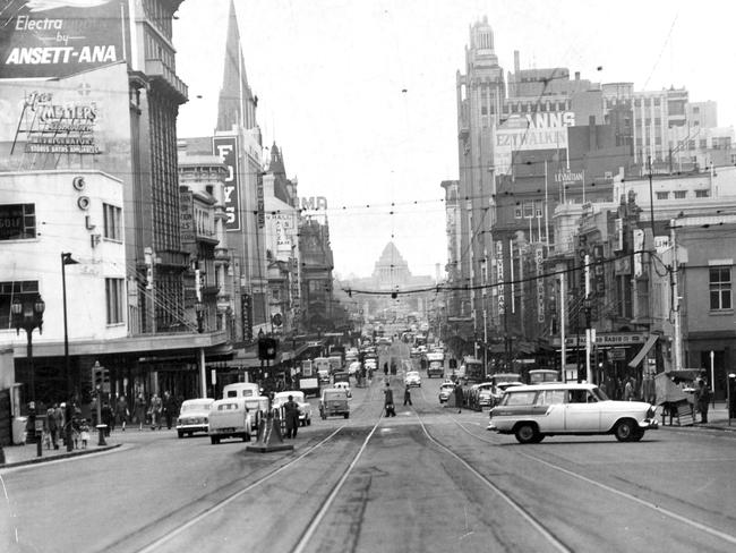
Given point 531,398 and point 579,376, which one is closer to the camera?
point 531,398

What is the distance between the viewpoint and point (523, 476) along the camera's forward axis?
22.3 metres

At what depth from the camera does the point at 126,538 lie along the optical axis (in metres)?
15.8

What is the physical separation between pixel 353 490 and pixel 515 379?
50.6 m

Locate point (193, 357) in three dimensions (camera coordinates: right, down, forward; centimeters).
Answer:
(-1013, 469, 7019)

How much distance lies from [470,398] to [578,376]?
50.9ft

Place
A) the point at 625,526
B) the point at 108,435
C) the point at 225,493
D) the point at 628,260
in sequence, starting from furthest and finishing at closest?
the point at 628,260 → the point at 108,435 → the point at 225,493 → the point at 625,526

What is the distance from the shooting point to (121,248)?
72.4 metres

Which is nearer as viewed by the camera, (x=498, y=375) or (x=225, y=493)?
(x=225, y=493)

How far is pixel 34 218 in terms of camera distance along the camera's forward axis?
65.2m

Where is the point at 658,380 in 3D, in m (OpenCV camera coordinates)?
(10.23, 3.65, 42.69)

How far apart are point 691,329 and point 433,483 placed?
4321 cm

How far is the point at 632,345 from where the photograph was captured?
6800 centimetres

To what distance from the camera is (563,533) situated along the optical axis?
14.6 m

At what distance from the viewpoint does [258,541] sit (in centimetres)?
1493

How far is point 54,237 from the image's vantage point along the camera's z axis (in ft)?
214

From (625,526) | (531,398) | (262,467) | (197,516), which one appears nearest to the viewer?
(625,526)

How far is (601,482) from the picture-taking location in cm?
2045

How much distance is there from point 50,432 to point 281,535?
30354 mm

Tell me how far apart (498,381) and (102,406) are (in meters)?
25.0

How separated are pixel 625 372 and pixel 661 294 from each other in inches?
385

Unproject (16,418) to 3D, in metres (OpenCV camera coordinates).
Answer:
(-13.24, 5.35, 45.66)

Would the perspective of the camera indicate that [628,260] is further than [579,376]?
Yes
